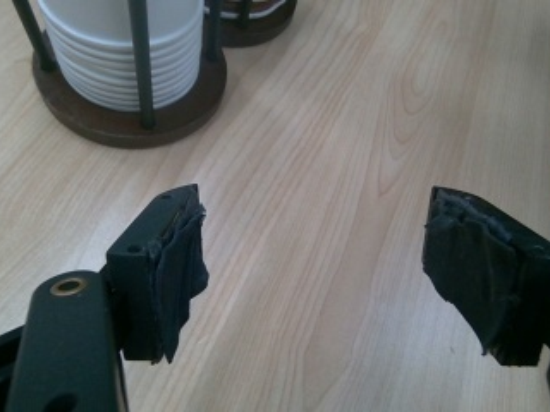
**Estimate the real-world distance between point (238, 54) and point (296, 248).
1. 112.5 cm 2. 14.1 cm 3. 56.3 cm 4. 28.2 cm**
2. 14.1 cm

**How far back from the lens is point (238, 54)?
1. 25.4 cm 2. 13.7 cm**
1. 25.4 cm

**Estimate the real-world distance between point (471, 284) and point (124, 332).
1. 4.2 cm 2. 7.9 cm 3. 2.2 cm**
2. 7.9 cm

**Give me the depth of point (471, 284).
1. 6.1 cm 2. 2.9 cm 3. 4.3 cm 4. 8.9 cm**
4. 8.9 cm

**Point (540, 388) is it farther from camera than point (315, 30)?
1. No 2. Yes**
1. No

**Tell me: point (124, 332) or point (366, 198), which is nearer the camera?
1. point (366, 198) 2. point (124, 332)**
2. point (124, 332)

